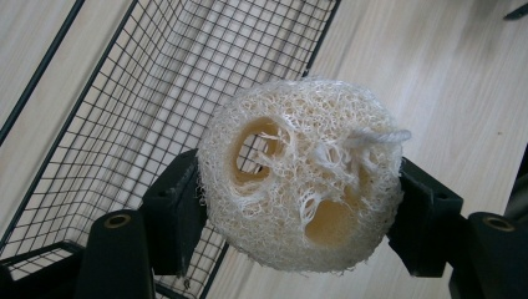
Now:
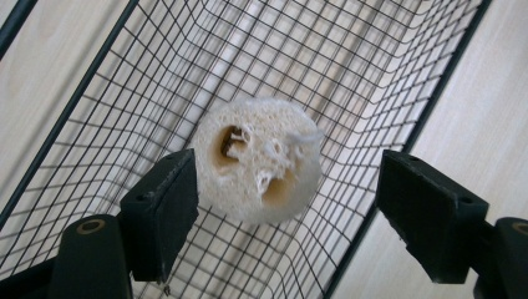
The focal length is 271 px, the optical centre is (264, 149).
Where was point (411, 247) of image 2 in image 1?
on the gripper
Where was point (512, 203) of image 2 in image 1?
[409, 150]
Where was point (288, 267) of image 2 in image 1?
hidden
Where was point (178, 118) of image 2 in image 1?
[158, 108]
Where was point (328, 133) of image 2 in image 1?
hidden
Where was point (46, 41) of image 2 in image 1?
[63, 62]
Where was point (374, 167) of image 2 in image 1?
hidden
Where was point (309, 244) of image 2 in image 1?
hidden
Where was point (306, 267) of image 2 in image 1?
hidden
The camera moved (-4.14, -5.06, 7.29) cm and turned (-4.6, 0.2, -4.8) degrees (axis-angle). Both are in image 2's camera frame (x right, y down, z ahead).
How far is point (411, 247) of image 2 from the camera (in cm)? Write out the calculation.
Match in image 1: it moves with the camera, so can't triangulate
Depth by eye ≈ 8.1 cm
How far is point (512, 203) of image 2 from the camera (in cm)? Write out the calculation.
Match in image 1: (409, 150)
Lens distortion: small
Without the rotation = (409, 150) rotated by (4.6, -0.2, 4.8) degrees = (408, 140)
Parallax in x = 408 - 512 = -104 px
Pixels from centre = 408 - 264 = 144 px
Depth = (focal length * move right - pixels from centre * move ahead) / parallax = (271 * (-4.14) - 144 * 7.29) / (-104) = (-1121.94 - 1049.76) / (-104) = -2171.7 / (-104) = 20.9 cm
